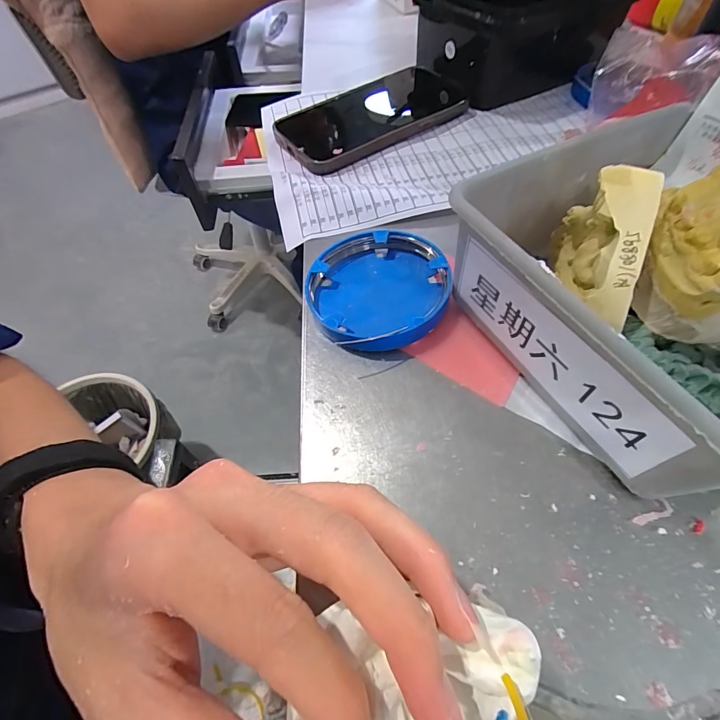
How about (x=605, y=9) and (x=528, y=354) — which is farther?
(x=605, y=9)

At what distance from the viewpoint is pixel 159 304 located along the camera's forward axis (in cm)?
139.3

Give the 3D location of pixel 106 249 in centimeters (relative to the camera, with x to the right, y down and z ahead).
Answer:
(-98.1, -42.6, 151.2)

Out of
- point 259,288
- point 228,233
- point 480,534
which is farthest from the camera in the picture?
point 259,288

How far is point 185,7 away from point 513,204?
2.026 feet

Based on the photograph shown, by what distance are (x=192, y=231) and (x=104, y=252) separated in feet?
1.148

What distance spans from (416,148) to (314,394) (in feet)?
0.771

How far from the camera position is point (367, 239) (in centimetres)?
23.7

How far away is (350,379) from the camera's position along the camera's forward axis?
0.199 meters

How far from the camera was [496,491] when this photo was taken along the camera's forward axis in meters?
0.164

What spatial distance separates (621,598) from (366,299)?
172mm

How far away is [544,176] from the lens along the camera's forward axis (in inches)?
7.64

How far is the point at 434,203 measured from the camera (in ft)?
0.862

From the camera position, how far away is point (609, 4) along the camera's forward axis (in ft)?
1.058

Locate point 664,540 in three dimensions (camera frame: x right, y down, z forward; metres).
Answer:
(0.119, 0.070, 0.153)

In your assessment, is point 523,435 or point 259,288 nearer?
point 523,435

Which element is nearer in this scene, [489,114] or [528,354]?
[528,354]

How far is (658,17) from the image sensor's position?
42.5cm

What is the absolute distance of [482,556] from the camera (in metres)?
0.151

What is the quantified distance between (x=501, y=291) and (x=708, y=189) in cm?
10.2

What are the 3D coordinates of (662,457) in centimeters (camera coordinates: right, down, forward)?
(10.5, 3.4, 13.5)

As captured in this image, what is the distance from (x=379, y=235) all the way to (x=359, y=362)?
3.27 inches

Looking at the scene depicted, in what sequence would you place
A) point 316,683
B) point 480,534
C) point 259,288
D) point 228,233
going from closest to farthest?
point 316,683
point 480,534
point 228,233
point 259,288
